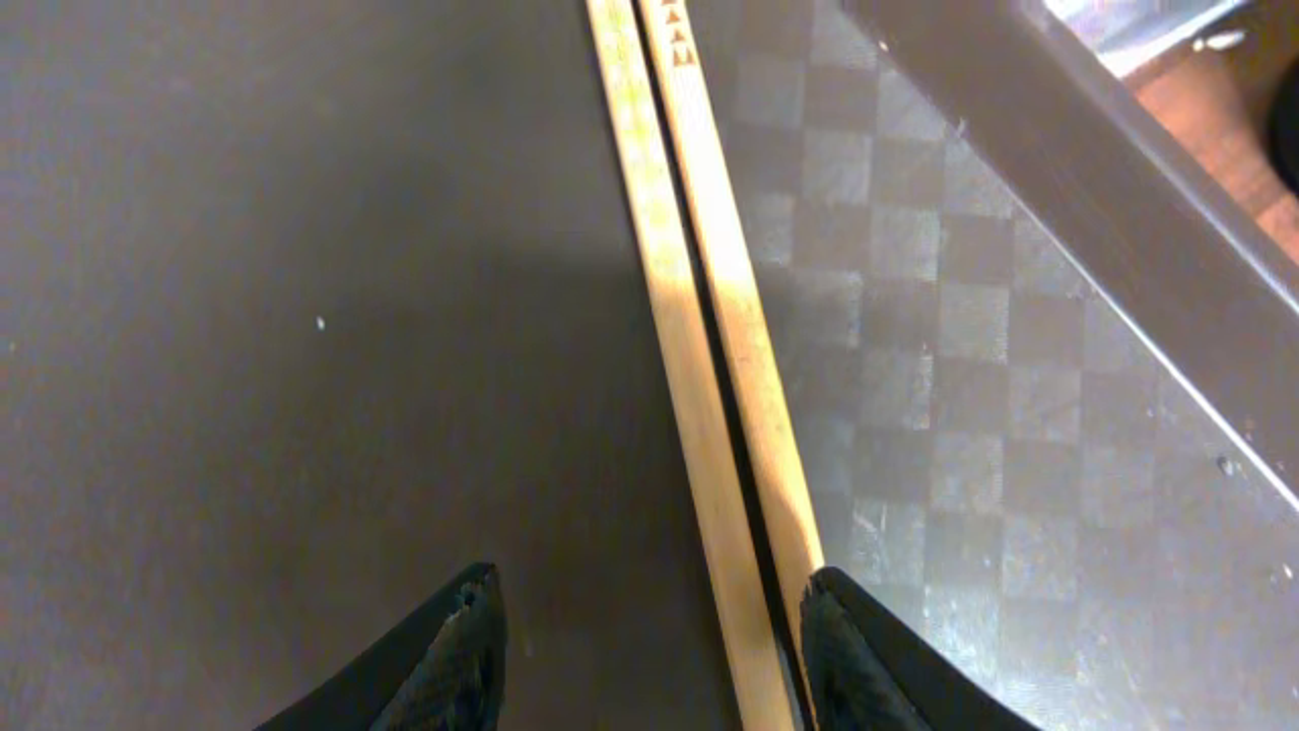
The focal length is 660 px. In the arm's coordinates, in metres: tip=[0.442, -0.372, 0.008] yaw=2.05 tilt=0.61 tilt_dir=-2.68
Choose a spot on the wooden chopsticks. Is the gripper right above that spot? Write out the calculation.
Wooden chopsticks: pixel (709, 407)
Spot straight below the gripper: (647, 586)
Offset right in the image ≈ 0.009 m
Offset up in the image ≈ 0.029 m
Image right, in the arm's axes = (cos(yaw), sin(yaw)) = (cos(2.05), sin(2.05)) = (-0.461, 0.887)
Image up, in the arm's axes = (-sin(yaw), cos(yaw)) = (-0.887, -0.461)
Move = offset right × image right + offset up × image up = 0.009 × (-0.461, 0.887) + 0.029 × (-0.887, -0.461) = (-0.030, -0.005) m
New position = tip + move = (0.442, -0.372) + (-0.030, -0.005) = (0.412, -0.377) m
Distance to move = √((-0.030)² + (-0.005)²) = 0.030 m
Lined up (within 0.02 m)? 0.030 ≥ 0.02, so no
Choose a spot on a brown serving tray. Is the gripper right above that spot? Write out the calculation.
Brown serving tray: pixel (266, 305)
Spot straight below the gripper: (647, 586)
Offset right in the image ≈ -0.065 m
Offset up in the image ≈ 0.045 m
Image right, in the arm's axes = (cos(yaw), sin(yaw)) = (cos(2.05), sin(2.05)) = (-0.461, 0.887)
Image up, in the arm's axes = (-sin(yaw), cos(yaw)) = (-0.887, -0.461)
Move = offset right × image right + offset up × image up = -0.065 × (-0.461, 0.887) + 0.045 × (-0.887, -0.461) = (-0.010, -0.078) m
New position = tip + move = (0.442, -0.372) + (-0.010, -0.078) = (0.432, -0.450) m
Distance to move = √((-0.010)² + (-0.078)²) = 0.079 m
Lined up (within 0.02 m)? 0.079 ≥ 0.02, so no
